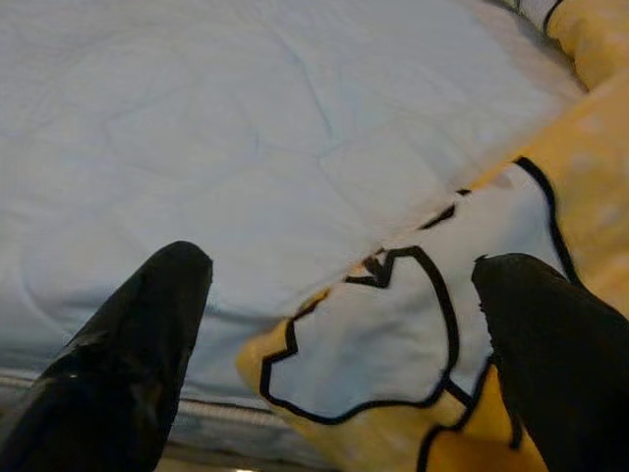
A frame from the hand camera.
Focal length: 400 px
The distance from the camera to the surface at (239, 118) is 32.4 centimetres.
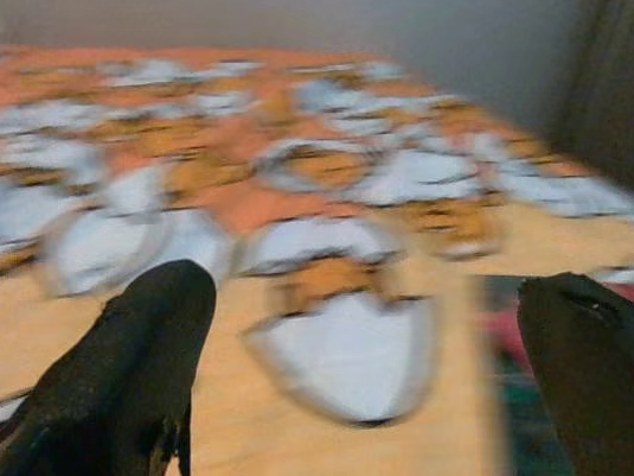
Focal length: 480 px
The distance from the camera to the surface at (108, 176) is 54.9 centimetres.
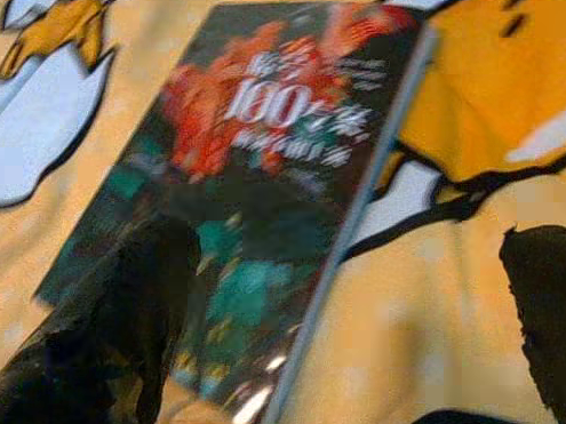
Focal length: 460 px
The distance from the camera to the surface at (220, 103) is 23.8 centimetres.
